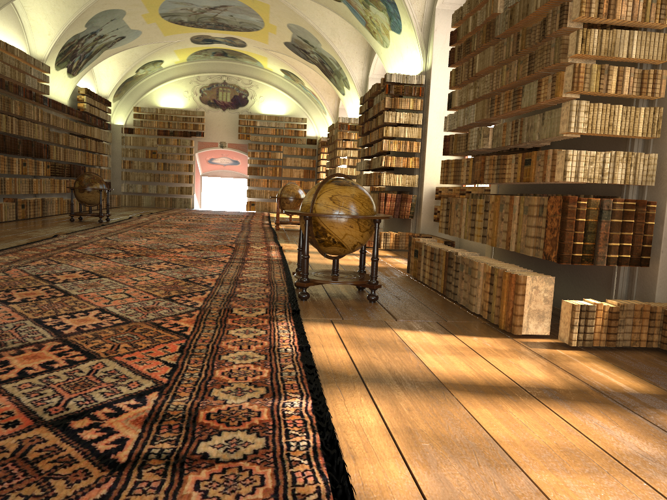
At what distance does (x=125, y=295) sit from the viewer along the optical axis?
6.14 metres

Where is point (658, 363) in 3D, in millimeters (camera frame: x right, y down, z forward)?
(2572, 809, 4574)

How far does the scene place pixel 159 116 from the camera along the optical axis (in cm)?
2814

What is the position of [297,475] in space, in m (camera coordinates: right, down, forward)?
(-0.15, 0.91, 2.45)

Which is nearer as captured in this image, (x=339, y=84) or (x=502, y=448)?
(x=502, y=448)

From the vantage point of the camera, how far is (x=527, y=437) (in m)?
3.03

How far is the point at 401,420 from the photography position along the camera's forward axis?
3.17 meters

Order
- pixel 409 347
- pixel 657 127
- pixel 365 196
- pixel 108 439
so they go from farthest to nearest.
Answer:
pixel 365 196, pixel 657 127, pixel 409 347, pixel 108 439

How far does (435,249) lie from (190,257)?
4226mm

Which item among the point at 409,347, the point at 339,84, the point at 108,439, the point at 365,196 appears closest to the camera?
the point at 108,439

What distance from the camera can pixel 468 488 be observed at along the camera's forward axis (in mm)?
2456

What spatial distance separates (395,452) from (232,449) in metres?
0.77

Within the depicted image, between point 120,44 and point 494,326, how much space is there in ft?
71.2

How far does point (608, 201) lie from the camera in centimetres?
499

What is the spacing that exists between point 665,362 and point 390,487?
3269mm

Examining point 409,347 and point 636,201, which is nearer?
point 409,347

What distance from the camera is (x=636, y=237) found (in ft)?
16.6

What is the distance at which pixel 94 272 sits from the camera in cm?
752

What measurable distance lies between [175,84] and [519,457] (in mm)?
29163

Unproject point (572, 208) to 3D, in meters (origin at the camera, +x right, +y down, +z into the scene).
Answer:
(2.05, -0.45, 4.96)

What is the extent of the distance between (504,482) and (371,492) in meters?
0.61

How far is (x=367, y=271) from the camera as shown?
9077 mm

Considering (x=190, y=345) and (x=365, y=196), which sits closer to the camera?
(x=190, y=345)
